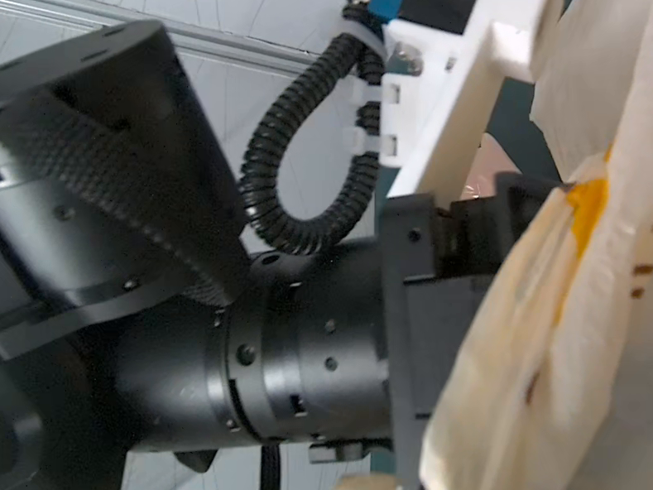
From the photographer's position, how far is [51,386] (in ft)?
0.570

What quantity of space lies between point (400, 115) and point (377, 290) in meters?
0.047

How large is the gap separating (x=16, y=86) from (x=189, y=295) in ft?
0.214

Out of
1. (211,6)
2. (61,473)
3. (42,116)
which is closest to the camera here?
(42,116)

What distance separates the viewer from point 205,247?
0.519 ft

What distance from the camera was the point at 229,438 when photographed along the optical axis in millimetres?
185

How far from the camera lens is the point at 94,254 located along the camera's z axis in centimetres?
15.5

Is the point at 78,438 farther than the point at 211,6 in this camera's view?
No

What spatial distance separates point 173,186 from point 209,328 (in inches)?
1.78

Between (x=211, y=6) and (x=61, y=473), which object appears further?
(x=211, y=6)

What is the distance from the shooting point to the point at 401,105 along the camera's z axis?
0.158 m

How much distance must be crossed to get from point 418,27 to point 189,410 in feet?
0.402

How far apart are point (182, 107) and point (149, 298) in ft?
0.155

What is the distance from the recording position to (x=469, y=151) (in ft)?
0.513

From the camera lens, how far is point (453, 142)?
149 millimetres

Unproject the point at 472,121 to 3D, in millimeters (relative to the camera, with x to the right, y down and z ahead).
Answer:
(43, -34, 153)

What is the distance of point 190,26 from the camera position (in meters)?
0.841

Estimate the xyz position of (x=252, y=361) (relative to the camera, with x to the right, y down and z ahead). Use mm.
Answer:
(-18, 29, 172)

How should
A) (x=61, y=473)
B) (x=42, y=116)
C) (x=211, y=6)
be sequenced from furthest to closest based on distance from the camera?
1. (x=211, y=6)
2. (x=61, y=473)
3. (x=42, y=116)

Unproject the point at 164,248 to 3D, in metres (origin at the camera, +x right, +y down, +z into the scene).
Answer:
(-0.038, -0.001, 0.154)

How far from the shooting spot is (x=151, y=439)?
0.630 feet
